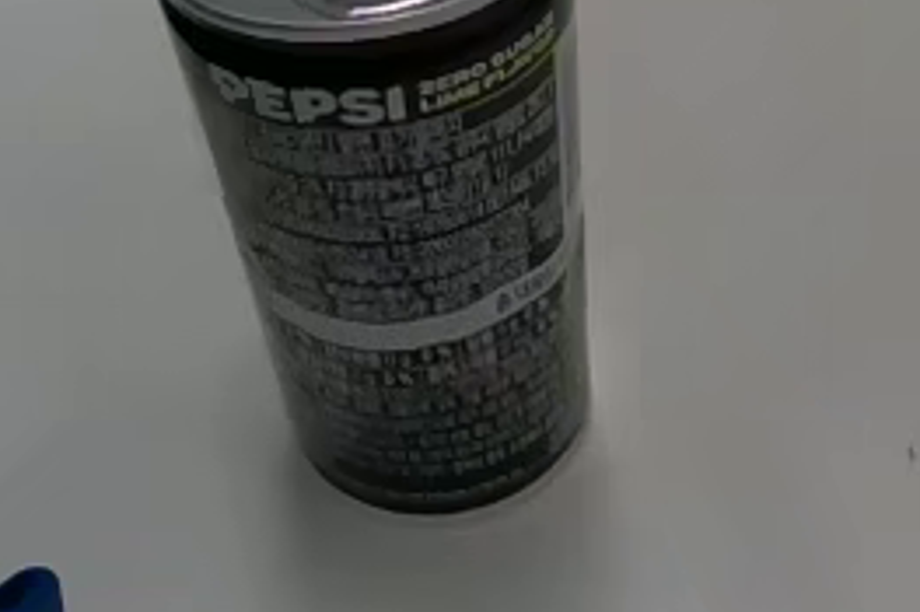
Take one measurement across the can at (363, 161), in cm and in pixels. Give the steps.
Actual span ≈ 4.7 cm
Opposite edges: (224, 197), (573, 109)
Apparent span = sqrt((573 - 224)^2 + (197 - 109)^2) = 360 px
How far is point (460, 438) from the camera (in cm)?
20.8
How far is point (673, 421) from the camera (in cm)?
23.0
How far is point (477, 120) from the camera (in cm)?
16.7
